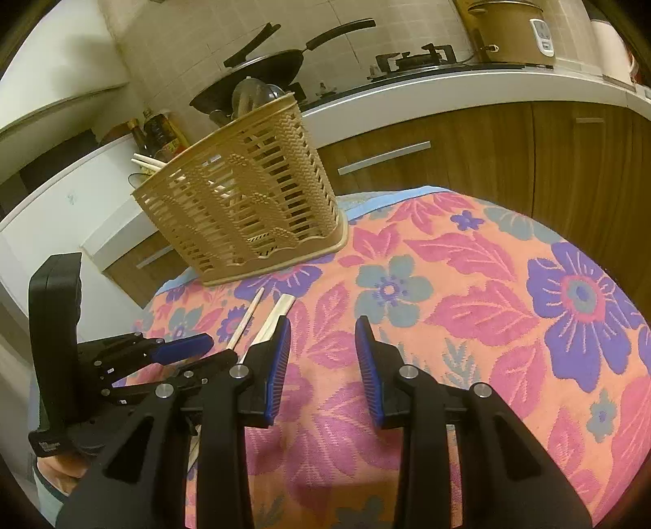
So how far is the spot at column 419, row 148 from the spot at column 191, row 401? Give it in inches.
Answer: 14.8 in
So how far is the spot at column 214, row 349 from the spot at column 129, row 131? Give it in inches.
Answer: 35.8 in
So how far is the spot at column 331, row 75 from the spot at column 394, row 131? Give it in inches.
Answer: 24.0 in
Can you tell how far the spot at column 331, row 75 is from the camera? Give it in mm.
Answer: 682 mm
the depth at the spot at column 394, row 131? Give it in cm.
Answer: 30.1 cm
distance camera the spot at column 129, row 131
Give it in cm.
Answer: 59.6 cm
